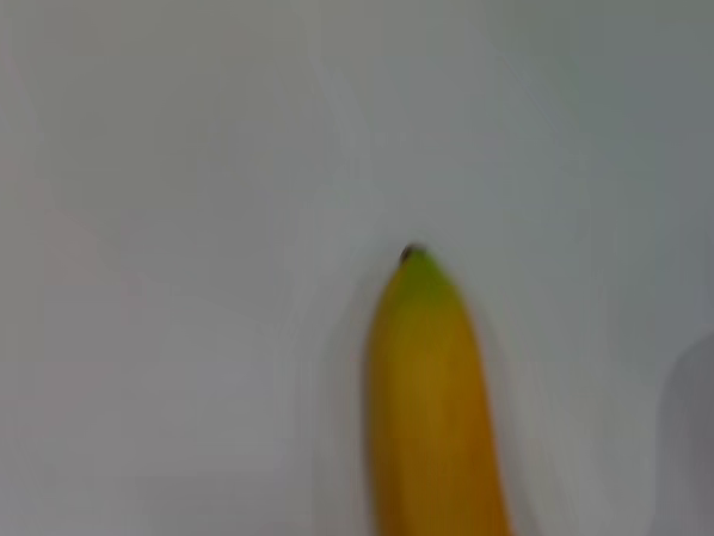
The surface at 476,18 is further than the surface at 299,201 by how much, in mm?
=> Around 46 millimeters
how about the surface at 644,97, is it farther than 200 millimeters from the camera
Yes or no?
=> Yes
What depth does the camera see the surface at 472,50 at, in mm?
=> Around 318 millimeters
